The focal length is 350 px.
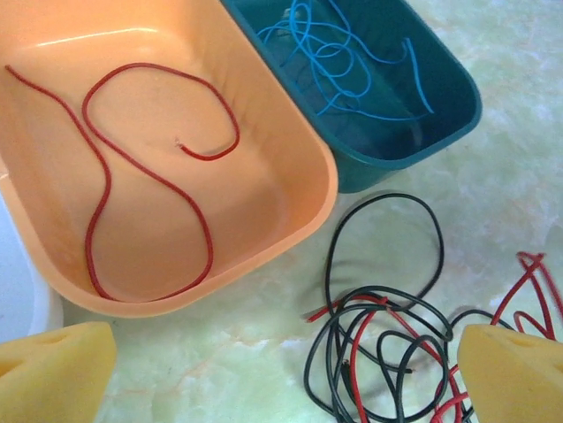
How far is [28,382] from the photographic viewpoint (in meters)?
0.062

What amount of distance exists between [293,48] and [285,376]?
0.284m

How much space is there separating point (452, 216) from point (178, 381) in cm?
25.4

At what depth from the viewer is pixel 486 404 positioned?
0.265ft

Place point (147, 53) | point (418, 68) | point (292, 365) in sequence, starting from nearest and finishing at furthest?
point (292, 365) < point (147, 53) < point (418, 68)

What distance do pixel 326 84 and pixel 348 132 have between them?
5.3 cm

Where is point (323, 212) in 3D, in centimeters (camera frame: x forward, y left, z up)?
(19.5, -2.4, -0.1)

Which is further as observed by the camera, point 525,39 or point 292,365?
point 525,39

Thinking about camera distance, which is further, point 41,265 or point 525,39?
point 525,39

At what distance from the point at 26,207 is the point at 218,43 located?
17.4cm

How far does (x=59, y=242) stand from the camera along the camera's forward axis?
0.185 meters

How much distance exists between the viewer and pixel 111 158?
0.238m

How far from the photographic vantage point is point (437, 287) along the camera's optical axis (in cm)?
27.2

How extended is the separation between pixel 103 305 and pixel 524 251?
1.108 ft

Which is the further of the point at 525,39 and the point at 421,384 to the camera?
the point at 525,39

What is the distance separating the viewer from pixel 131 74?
0.885 ft

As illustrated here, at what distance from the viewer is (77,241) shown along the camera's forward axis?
0.208 meters

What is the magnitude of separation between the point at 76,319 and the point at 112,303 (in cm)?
7.5

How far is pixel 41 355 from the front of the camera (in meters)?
0.068

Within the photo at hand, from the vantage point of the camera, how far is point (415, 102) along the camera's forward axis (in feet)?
1.059

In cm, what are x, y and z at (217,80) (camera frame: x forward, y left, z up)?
(27.9, 5.1, 10.5)

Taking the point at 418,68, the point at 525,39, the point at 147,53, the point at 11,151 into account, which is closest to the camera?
the point at 11,151

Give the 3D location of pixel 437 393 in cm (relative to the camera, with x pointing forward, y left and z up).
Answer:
(22.0, -10.0, -11.6)
